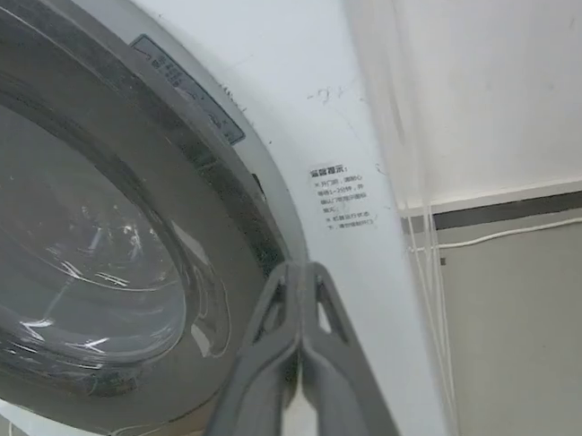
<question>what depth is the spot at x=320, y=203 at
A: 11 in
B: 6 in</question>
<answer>A</answer>
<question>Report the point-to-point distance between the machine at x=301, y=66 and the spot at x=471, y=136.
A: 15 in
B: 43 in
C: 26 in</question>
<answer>C</answer>
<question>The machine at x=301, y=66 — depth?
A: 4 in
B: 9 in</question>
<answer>B</answer>
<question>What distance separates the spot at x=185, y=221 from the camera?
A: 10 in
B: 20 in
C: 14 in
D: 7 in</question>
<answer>A</answer>
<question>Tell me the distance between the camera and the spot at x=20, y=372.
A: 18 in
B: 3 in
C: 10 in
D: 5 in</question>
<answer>A</answer>
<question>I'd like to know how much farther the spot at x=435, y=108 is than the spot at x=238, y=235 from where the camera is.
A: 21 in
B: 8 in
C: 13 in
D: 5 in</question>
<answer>A</answer>
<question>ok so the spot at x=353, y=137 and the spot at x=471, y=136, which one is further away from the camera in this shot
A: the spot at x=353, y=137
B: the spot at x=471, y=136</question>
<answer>B</answer>
